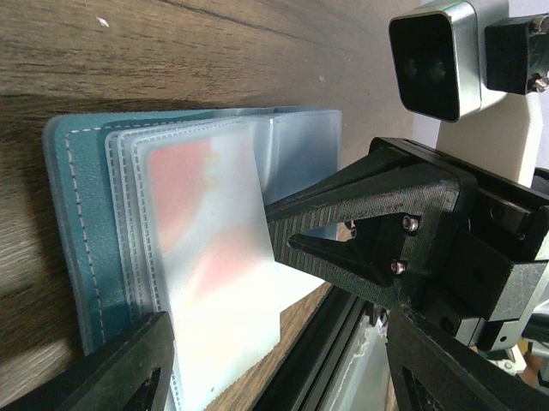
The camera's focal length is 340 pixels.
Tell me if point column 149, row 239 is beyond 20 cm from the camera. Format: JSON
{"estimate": false}
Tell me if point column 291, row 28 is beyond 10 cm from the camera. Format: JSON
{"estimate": true}
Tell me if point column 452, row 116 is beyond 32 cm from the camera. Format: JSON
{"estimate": false}
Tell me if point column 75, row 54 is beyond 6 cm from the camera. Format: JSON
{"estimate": true}
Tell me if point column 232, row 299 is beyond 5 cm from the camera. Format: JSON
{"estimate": true}
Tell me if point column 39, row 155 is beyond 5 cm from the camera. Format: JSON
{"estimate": true}
